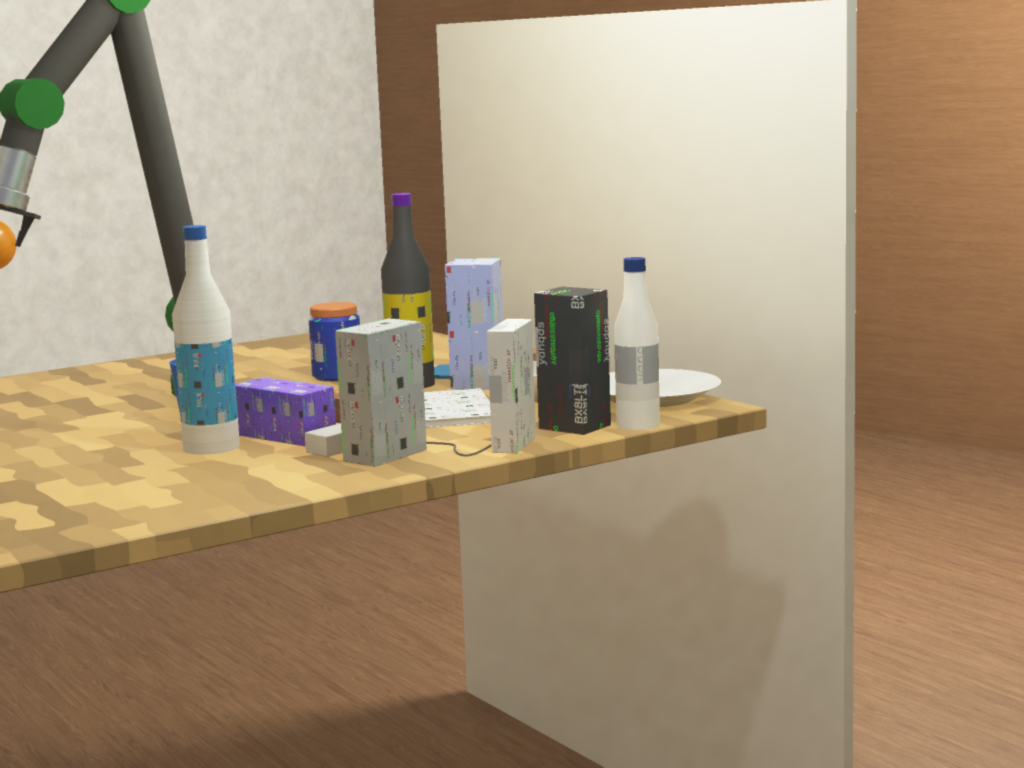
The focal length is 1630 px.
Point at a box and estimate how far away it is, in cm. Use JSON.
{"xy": [381, 391], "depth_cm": 207.8}
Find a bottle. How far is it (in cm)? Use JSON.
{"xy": [636, 353], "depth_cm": 220.6}
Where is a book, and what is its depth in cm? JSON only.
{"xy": [456, 408], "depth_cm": 235.0}
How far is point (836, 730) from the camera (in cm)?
252.2
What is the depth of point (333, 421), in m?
2.24
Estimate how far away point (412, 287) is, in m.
2.52
